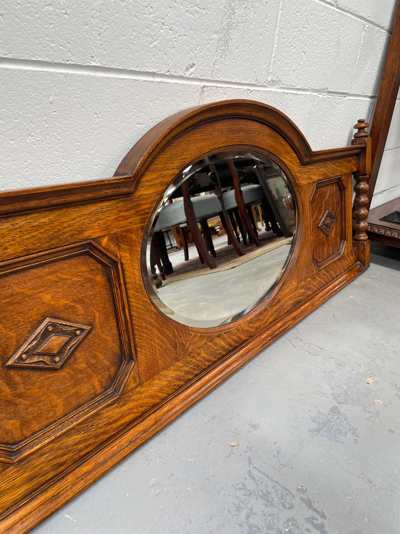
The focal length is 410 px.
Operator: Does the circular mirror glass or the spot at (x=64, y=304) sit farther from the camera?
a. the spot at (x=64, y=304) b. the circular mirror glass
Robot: b. the circular mirror glass
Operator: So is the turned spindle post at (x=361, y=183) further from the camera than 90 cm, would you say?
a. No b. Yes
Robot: b. Yes
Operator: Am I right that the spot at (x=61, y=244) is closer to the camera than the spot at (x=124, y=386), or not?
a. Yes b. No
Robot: a. Yes
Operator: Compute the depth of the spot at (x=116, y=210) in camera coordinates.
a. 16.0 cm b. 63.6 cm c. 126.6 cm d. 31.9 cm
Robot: b. 63.6 cm
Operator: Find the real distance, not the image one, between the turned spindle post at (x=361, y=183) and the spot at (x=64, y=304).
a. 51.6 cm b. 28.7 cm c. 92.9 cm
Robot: c. 92.9 cm
